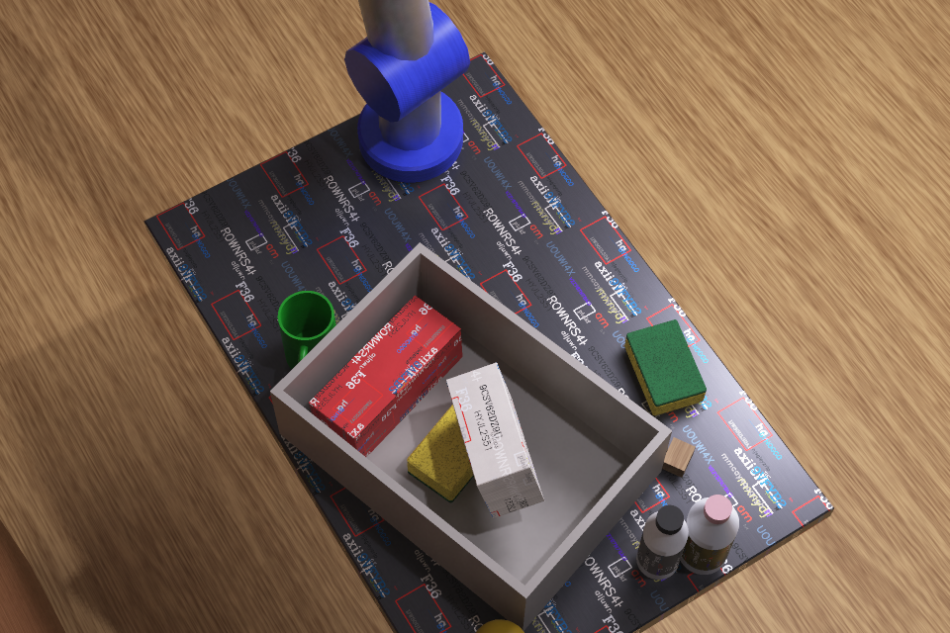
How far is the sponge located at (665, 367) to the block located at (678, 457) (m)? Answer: 0.11 m
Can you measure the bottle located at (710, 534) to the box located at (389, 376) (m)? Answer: 0.42 m
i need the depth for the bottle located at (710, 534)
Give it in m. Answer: 1.86 m
